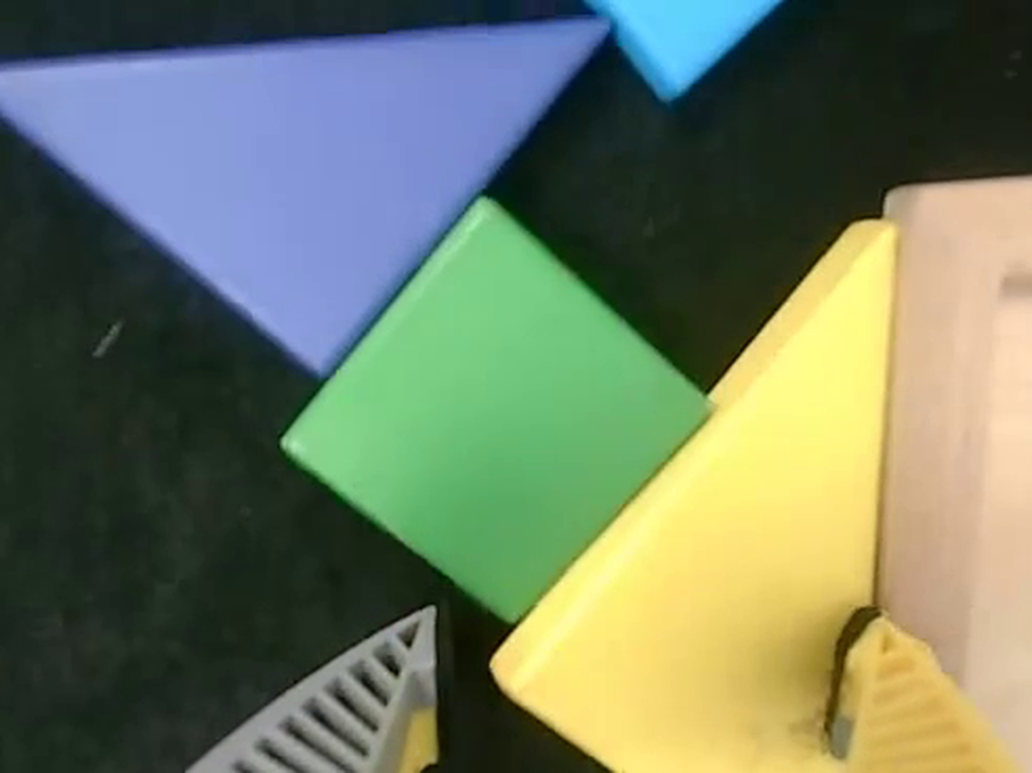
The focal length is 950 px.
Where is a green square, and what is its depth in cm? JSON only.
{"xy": [490, 410], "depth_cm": 10.2}
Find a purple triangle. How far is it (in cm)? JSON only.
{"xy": [314, 158], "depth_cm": 9.7}
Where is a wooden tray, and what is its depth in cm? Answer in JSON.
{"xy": [925, 421], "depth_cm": 10.8}
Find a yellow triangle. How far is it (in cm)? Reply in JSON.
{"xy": [753, 570], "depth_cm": 11.1}
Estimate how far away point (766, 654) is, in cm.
11.5
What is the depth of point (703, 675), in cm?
11.3
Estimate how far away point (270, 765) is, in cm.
9.4
